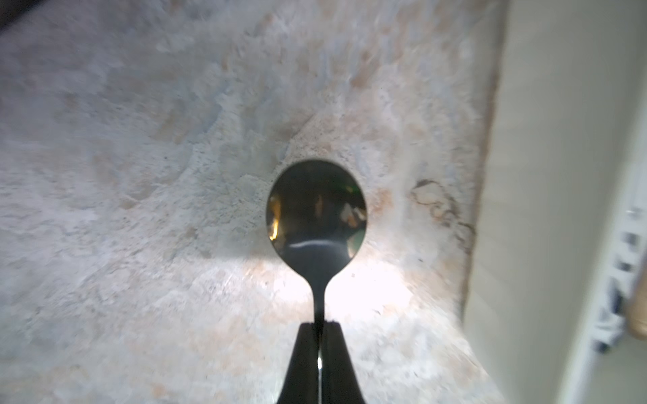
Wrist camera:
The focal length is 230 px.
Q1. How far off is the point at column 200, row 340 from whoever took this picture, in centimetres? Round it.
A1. ~14 cm

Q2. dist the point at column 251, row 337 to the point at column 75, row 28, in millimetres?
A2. ~168 mm

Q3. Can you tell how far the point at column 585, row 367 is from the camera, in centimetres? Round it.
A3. ~7 cm

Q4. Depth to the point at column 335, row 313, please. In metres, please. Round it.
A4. ~0.14 m

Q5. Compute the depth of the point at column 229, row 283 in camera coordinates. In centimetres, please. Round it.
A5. ~13 cm

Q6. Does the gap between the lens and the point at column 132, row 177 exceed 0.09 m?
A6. yes

